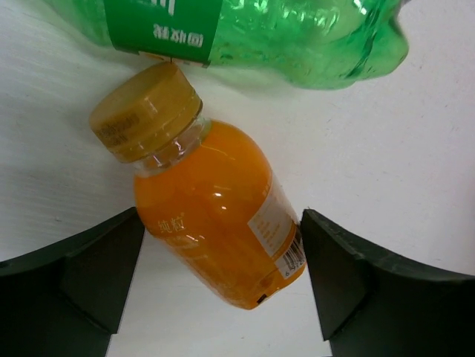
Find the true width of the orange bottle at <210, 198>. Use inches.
2.3in
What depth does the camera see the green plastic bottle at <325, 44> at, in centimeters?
11.0cm
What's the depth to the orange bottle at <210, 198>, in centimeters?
11.0cm
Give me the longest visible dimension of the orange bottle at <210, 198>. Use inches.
4.5in
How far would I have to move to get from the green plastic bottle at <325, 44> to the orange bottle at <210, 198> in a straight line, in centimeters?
7.3cm
